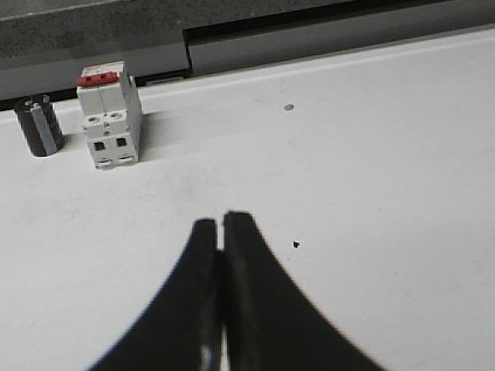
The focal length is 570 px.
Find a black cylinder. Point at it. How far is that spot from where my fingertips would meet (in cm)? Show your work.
Where the fingertips would meet: pixel (231, 261), depth ~ 11.7 cm
Black cylinder: pixel (35, 111), depth ~ 48.0 cm
Ahead = object depth - fingertip depth = 48.0 - 11.7 = 36.3 cm
Right of the fingertips ~ -15.4 cm
Down from the fingertips ~ -2.5 cm
Total distance = sqrt(ahead**2 + right**2 + down**2) = sqrt(36.3**2 + (-15.4)**2 + (-2.5)**2) = 39.5 cm
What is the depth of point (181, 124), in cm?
51.0
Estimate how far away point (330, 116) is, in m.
0.48
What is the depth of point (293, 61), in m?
0.58
